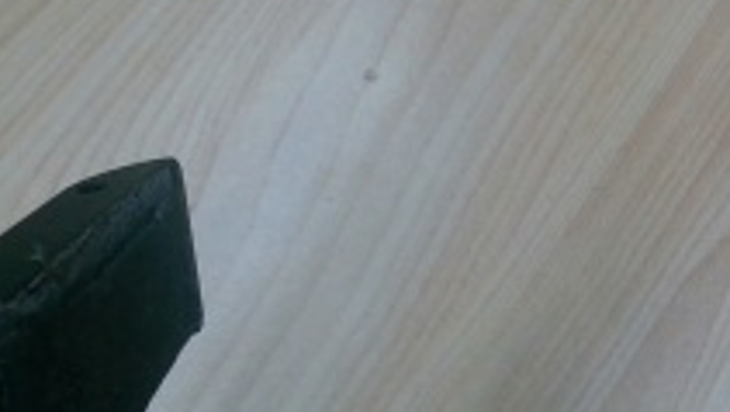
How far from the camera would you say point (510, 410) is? 0.181 metres
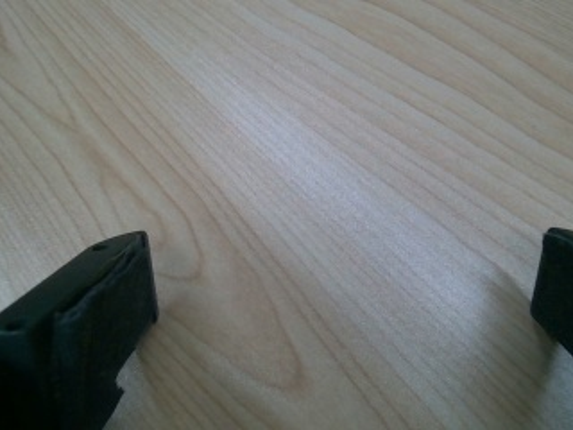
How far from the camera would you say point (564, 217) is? 0.103 metres
